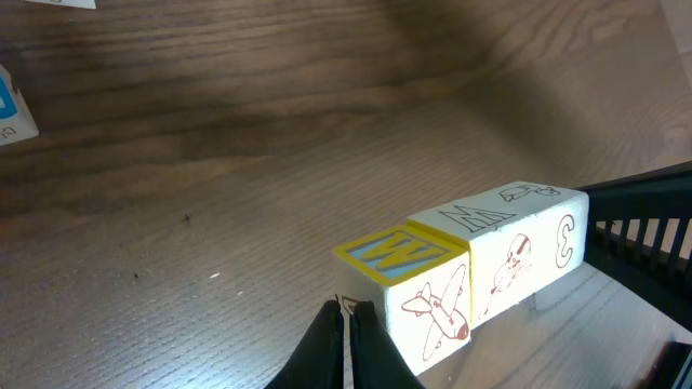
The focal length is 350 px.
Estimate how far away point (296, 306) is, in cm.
21.7
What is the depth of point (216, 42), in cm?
21.5
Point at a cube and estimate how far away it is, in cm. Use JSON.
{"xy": [17, 125], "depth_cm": 15.1}
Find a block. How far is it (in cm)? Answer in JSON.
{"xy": [517, 225], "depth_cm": 10.6}
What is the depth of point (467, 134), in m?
0.312
